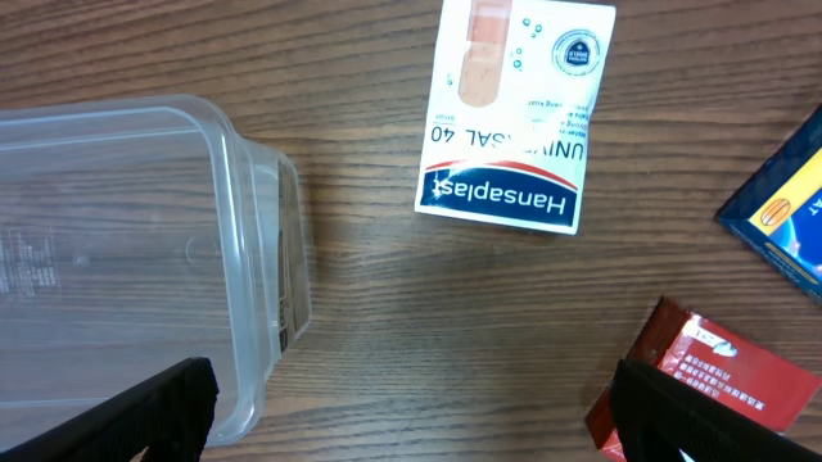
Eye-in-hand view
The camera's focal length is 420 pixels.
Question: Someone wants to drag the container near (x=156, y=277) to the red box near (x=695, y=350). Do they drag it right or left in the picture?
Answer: Right

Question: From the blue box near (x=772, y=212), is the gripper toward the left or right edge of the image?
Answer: Left

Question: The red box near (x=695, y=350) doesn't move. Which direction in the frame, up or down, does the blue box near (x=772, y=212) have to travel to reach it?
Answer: Down

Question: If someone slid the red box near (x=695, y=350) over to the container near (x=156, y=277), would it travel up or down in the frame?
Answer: Up

